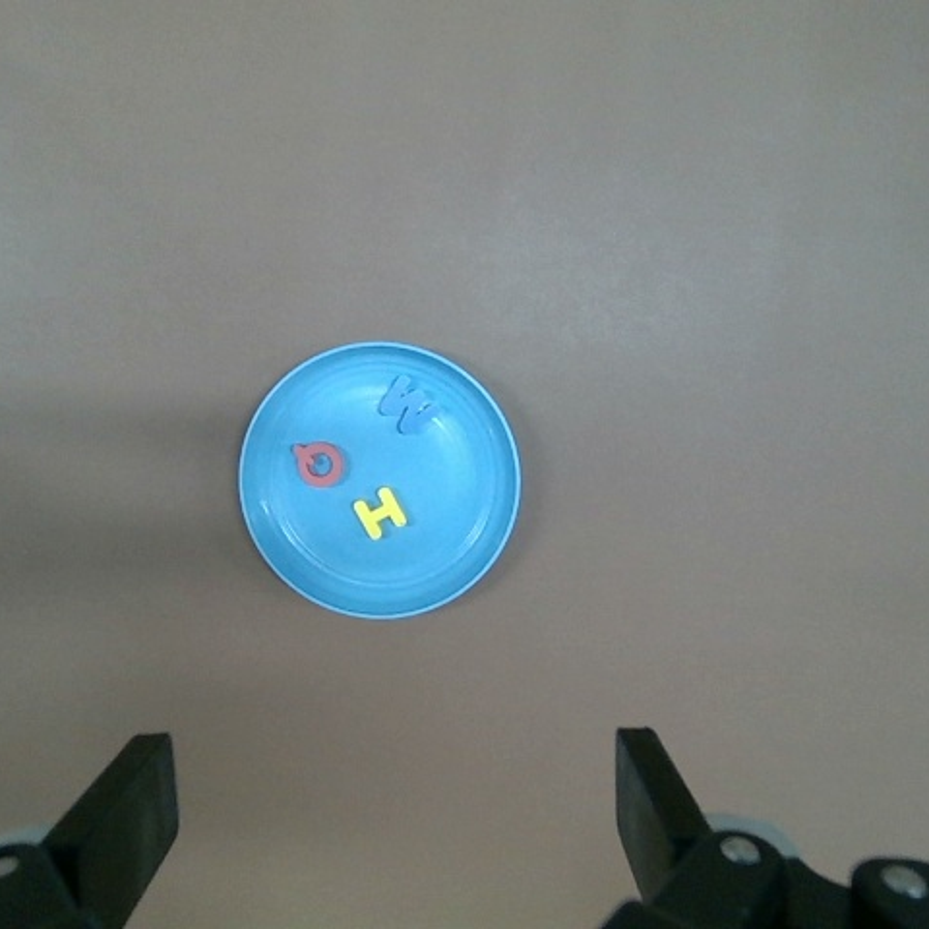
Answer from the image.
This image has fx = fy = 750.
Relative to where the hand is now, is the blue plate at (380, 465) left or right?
left
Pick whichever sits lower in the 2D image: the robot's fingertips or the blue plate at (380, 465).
the robot's fingertips
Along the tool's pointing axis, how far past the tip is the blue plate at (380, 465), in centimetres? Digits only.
38.5
